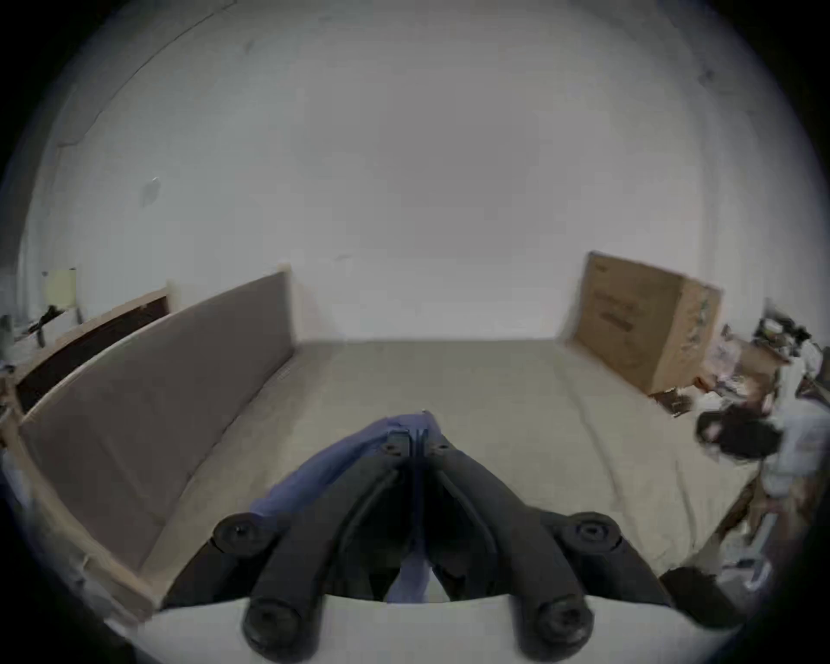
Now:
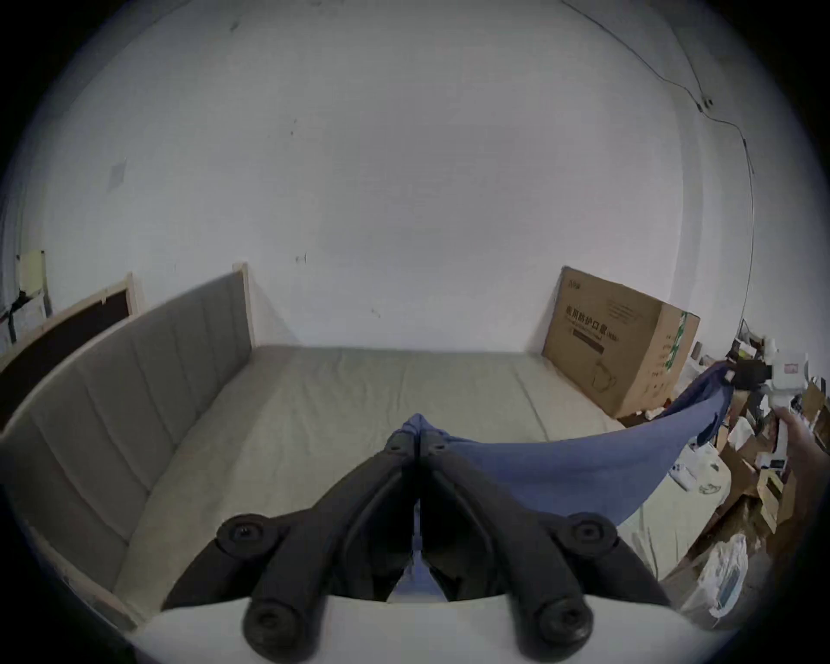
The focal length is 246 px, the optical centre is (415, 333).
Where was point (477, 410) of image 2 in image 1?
[514, 390]
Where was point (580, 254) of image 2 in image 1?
[602, 238]
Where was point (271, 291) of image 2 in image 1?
[310, 290]
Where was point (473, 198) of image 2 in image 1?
[495, 191]
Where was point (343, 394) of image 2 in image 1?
[384, 381]
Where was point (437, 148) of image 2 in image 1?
[456, 147]
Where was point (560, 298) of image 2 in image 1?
[588, 282]
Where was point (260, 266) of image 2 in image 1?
[303, 266]
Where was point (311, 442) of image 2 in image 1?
[356, 423]
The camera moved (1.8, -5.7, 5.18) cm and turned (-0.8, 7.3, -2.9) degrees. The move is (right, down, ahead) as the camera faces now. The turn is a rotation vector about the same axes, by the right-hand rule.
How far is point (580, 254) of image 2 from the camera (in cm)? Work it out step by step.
Same point in image 1: (602, 238)
Lens distortion: too large to triangulate
Estimated depth ≈ 109.9 cm
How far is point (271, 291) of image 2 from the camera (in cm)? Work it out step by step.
Same point in image 1: (310, 290)
Lens distortion: too large to triangulate
Estimated depth ≈ 97.4 cm
